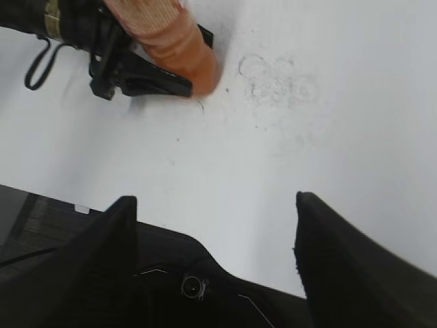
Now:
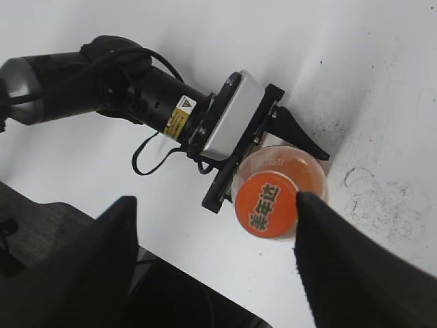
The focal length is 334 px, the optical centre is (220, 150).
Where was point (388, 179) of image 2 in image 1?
[276, 57]
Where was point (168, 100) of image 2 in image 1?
out of view
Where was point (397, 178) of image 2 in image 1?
[283, 53]
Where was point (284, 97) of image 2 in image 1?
hidden
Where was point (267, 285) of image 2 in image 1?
[180, 194]
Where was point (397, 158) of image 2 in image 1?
[278, 38]
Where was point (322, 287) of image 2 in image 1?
on the gripper
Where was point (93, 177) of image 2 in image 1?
out of view
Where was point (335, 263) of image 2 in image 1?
on the gripper
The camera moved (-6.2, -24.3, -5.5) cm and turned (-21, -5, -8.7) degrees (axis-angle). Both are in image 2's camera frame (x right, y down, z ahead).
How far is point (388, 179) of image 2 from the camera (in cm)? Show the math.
Same point in image 1: (276, 57)
Lens distortion: small
Corrected for the turn = (276, 57) rotated by (21, 5, 8.7) degrees = (348, -86)
Parallax in y = -86 − 179 = -265 px
Pixels from centre = -86 − 150 = -236 px
Depth = (focal length × move down − pixels from centre × move ahead) ÷ parallax = (334 × (-24.3) − (-236) × (-5.5)) ÷ (-265) = (-8116.2 − 1298) ÷ (-265) = -9414.2 ÷ (-265) = 35.5 cm
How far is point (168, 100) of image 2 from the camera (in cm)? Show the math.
Same point in image 1: out of view, so can't triangulate
Depth ≈ 31.4 cm
